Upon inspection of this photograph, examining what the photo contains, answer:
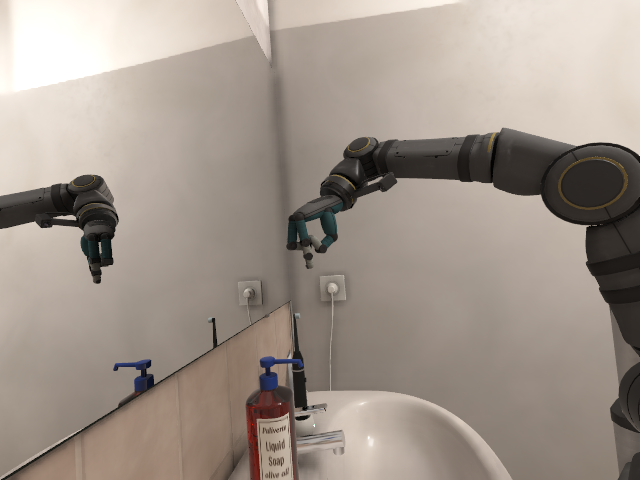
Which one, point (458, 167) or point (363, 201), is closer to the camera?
point (458, 167)

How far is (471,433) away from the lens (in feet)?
2.027

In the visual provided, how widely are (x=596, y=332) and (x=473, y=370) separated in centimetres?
36.1

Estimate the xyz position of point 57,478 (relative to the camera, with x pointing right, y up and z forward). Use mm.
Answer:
(-230, -209, 269)

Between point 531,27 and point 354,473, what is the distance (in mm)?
1333

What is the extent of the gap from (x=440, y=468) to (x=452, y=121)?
3.074ft

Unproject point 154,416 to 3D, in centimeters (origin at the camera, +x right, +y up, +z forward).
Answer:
(-20.9, -22.3, 38.8)

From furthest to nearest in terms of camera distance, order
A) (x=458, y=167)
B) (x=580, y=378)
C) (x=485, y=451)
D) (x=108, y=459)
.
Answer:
1. (x=580, y=378)
2. (x=485, y=451)
3. (x=458, y=167)
4. (x=108, y=459)

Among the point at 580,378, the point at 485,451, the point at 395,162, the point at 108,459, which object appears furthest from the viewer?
the point at 580,378

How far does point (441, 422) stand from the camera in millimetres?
690

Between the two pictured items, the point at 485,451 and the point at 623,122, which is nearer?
the point at 485,451

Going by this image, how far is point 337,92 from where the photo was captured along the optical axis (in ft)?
3.429

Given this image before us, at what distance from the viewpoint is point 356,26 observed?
1.042 metres

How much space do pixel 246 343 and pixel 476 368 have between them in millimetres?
715

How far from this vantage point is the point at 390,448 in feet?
2.402

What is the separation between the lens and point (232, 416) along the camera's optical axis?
58.7 centimetres

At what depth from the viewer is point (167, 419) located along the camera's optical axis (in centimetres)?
41.1

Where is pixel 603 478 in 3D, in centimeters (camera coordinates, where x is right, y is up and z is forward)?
(81.1, -68.2, 87.9)

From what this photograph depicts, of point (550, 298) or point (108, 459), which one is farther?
point (550, 298)

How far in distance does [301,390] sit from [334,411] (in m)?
0.143

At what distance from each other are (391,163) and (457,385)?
0.800 metres

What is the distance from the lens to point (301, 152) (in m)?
1.059

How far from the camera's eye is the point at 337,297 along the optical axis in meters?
1.012
